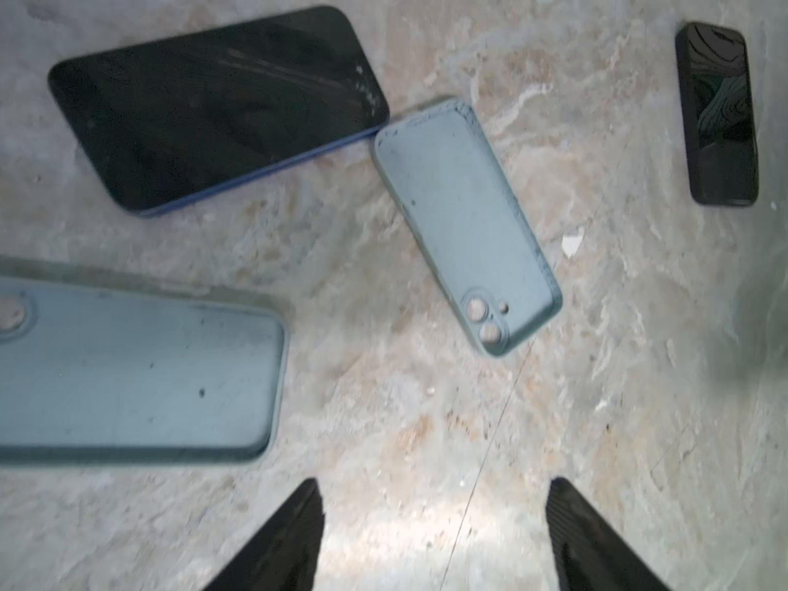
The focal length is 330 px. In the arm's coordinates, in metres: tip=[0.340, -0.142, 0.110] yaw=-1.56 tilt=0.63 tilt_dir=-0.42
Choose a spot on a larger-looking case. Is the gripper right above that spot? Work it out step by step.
Larger-looking case: pixel (115, 368)
Where the gripper would land: (378, 416)
Error right in the image: about -0.124 m
Error up in the image: about 0.029 m
Image right, in the arm's axes = (cos(yaw), sin(yaw)) = (cos(-1.56), sin(-1.56)) = (0.011, -1.000)
Image up, in the arm's axes = (-sin(yaw), cos(yaw)) = (1.000, 0.011)
Move = error right * image right + error up * image up = -0.124 * (0.011, -1.000) + 0.029 * (1.000, 0.011) = (0.028, 0.124) m
Goal = tip + move = (0.340, -0.142) + (0.028, 0.124) = (0.368, -0.018) m
Distance to move = sqrt(0.028^2 + 0.124^2) = 0.127 m
Lined up (within 0.02 m)? 0.127 >= 0.02, so no
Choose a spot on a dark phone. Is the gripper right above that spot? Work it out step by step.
Dark phone: pixel (217, 107)
Where the gripper would land: (378, 416)
Error right in the image: about -0.085 m
Error up in the image: about 0.153 m
Image right, in the arm's axes = (cos(yaw), sin(yaw)) = (cos(-1.56), sin(-1.56)) = (0.011, -1.000)
Image up, in the arm's axes = (-sin(yaw), cos(yaw)) = (1.000, 0.011)
Move = error right * image right + error up * image up = -0.085 * (0.011, -1.000) + 0.153 * (1.000, 0.011) = (0.152, 0.087) m
Goal = tip + move = (0.340, -0.142) + (0.152, 0.087) = (0.492, -0.055) m
Distance to move = sqrt(0.152^2 + 0.087^2) = 0.175 m
Lined up (within 0.02 m)? 0.175 >= 0.02, so no
